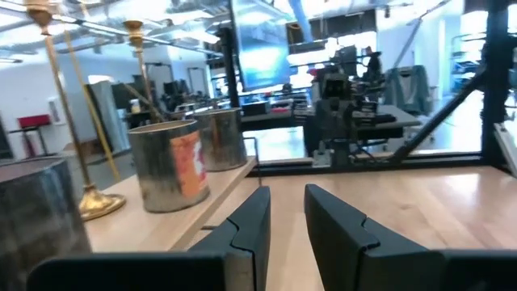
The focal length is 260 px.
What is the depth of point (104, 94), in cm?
426.5
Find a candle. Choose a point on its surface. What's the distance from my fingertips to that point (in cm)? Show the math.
Where the fingertips would meet: pixel (285, 194), depth ~ 11.0 cm
Candle: pixel (169, 165), depth ~ 26.6 cm
Ahead = object depth - fingertip depth = 26.6 - 11.0 = 15.6 cm
Right of the fingertips ~ -10.3 cm
Down from the fingertips ~ -0.2 cm
Distance = sqrt(ahead**2 + right**2 + down**2) = sqrt(15.6**2 + (-10.3)**2 + (-0.2)**2) = 18.7 cm
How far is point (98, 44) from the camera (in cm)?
481.1
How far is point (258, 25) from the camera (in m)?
1.299
